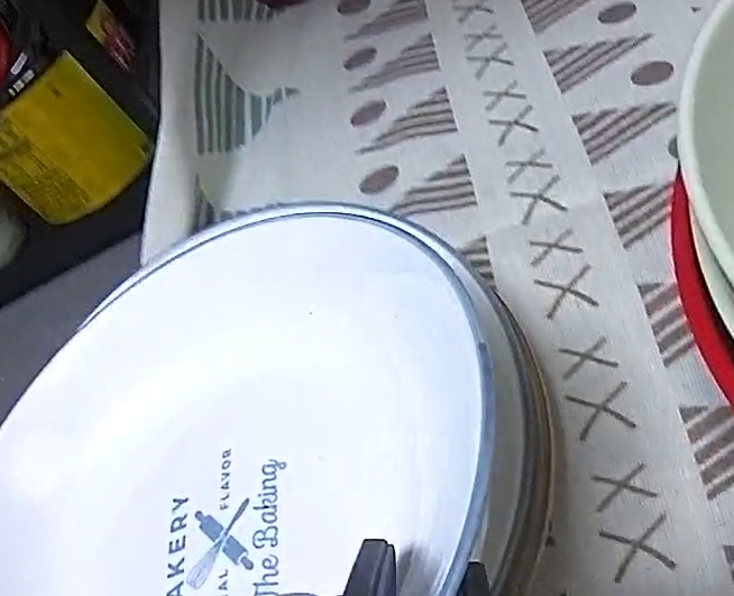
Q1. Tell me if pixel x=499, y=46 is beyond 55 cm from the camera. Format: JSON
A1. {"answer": false}

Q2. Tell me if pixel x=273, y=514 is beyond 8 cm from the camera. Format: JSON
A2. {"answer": true}

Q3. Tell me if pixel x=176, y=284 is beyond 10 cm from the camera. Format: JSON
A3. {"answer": true}

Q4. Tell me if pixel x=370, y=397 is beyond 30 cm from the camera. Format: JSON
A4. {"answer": false}

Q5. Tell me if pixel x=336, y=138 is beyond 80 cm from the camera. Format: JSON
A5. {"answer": false}

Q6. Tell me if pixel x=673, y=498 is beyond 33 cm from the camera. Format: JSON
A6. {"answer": false}

